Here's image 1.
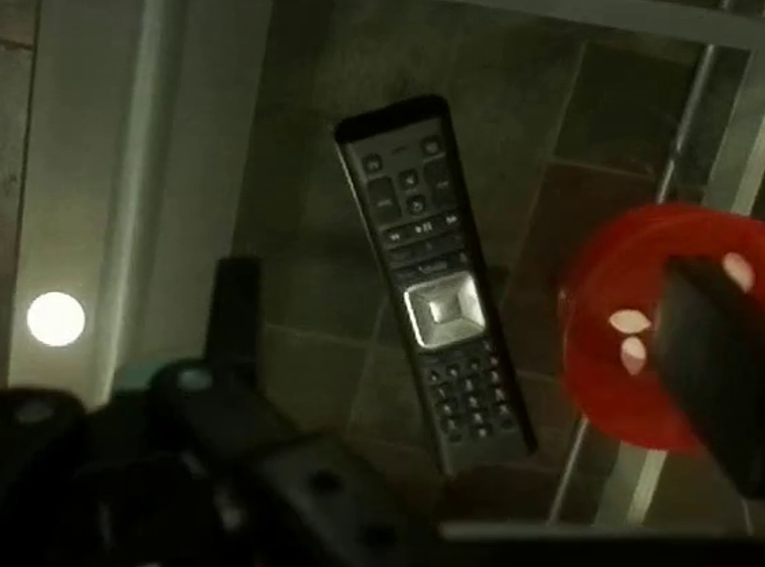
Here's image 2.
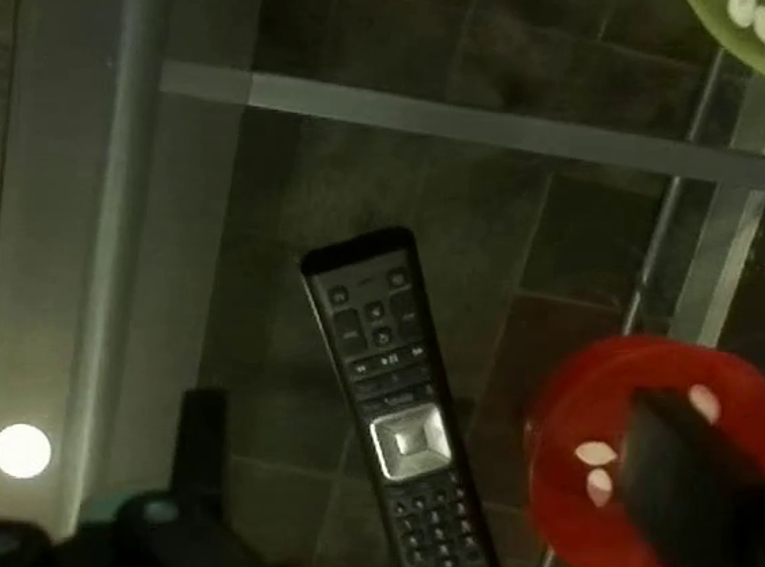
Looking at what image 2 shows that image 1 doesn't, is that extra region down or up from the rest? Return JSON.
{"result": "up"}
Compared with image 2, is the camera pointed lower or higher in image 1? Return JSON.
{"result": "lower"}
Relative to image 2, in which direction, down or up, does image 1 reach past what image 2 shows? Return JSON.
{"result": "down"}
